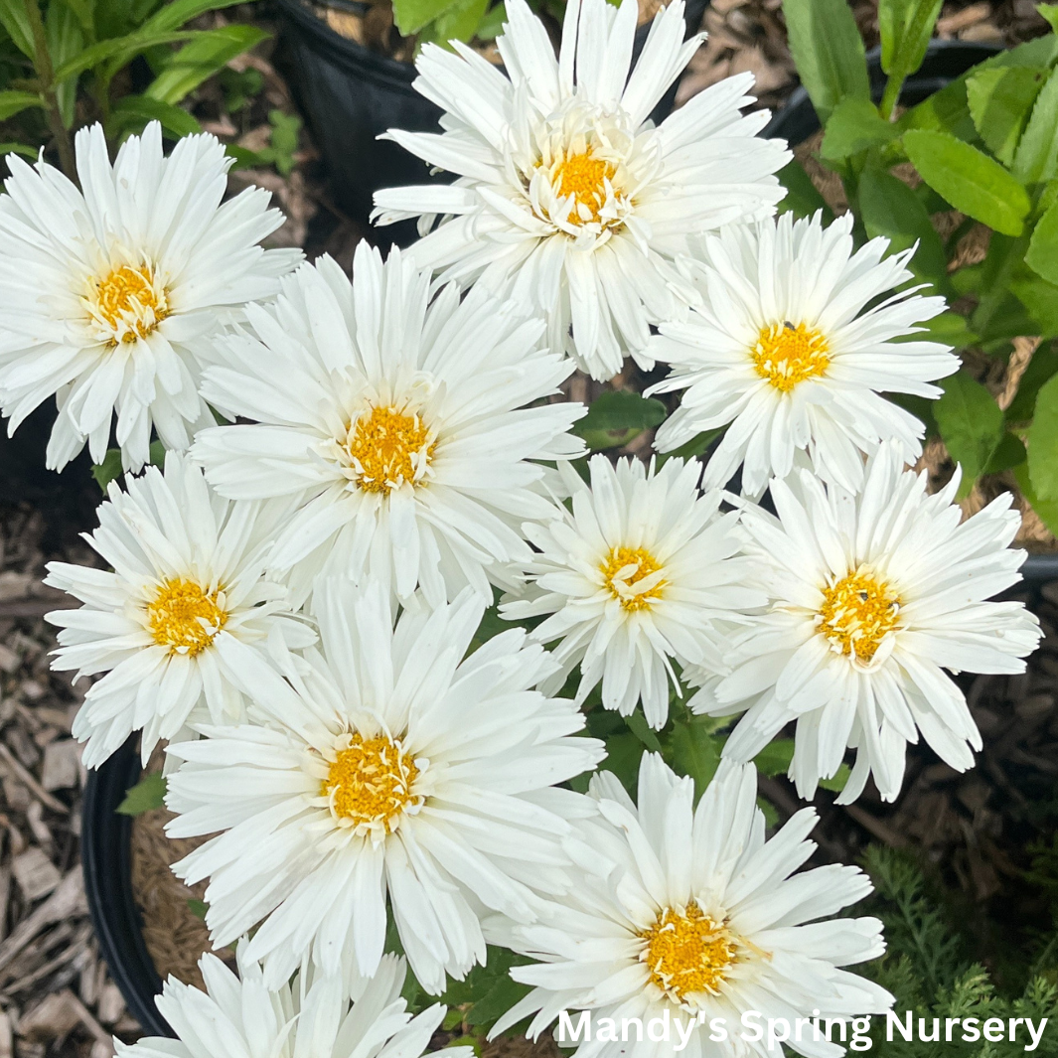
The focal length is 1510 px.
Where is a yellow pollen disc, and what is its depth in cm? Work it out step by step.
Position in the image: (687, 953)
Opposite edges: (639, 934), (730, 964)
Size in pixels = √((730 - 639)² + (964 - 934)²) = 96 px
Actual size ≈ 2.2 cm
Depth = focal length · actual size / size in pixels = 1510 · 2.2 / 96 = 34.6 cm
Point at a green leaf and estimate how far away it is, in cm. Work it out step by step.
Position in the image: (114, 53)
Opposite edges: (55, 70), (191, 32)
Size in pixels = √((191 - 55)² + (70 - 32)²) = 141 px
Actual size ≈ 4.4 cm
Depth = focal length · actual size / size in pixels = 1510 · 4.4 / 141 = 47.1 cm
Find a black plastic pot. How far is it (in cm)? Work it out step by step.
Position in the image: (118, 885)
Opposite edges: (101, 767), (148, 1034)
Size in pixels = √((148 - 101)² + (1034 - 767)²) = 271 px
Actual size ≈ 8.5 cm
Depth = focal length · actual size / size in pixels = 1510 · 8.5 / 271 = 47.4 cm
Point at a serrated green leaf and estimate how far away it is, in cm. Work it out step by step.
Position in the image: (969, 180)
Opposite edges: (905, 133), (1023, 221)
Size in pixels = √((1023 - 905)² + (221 - 133)²) = 147 px
Actual size ≈ 4.0 cm
Depth = focal length · actual size / size in pixels = 1510 · 4.0 / 147 = 41.1 cm
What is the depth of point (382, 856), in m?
0.327
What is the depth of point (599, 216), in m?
0.350
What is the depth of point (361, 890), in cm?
31.9
